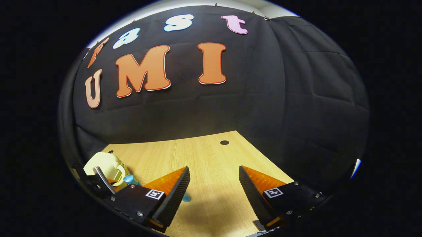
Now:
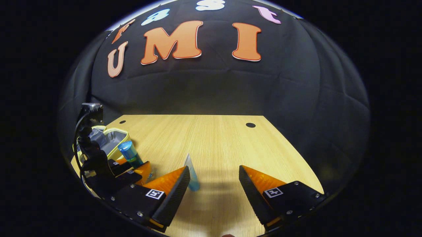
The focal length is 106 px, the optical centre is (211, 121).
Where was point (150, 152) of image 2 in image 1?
[144, 179]
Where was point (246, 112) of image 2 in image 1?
[219, 130]
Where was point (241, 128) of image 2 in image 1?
[216, 146]
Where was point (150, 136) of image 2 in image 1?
[140, 165]
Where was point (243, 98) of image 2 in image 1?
[213, 119]
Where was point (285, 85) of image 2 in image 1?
[252, 99]
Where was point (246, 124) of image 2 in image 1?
[221, 142]
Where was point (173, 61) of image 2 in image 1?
[146, 93]
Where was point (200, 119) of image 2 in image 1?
[179, 143]
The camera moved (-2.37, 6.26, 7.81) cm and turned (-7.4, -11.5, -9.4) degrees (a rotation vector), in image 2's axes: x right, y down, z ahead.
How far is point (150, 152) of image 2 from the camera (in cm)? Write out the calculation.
Same point in image 1: (144, 179)
Lens distortion: too large to triangulate
Estimated depth ≈ 31.9 cm
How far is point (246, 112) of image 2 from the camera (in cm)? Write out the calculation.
Same point in image 1: (219, 130)
Lens distortion: small
Corrected for the turn = (219, 130) rotated by (7.4, 11.5, 9.4) degrees = (240, 119)
Parallax in y = 119 - 112 = 7 px, too small to triangulate
Estimated depth ≈ 63.0 cm
